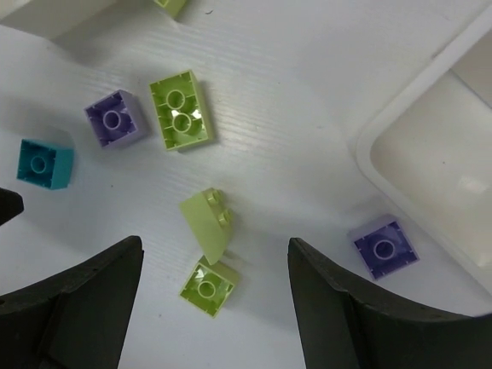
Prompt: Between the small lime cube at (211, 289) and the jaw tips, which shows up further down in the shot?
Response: The small lime cube at (211, 289)

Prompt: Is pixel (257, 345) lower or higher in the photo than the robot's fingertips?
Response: Lower

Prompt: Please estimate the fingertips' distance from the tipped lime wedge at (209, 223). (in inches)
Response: About 2.9 in

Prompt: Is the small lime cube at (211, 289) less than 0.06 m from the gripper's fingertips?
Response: Nope

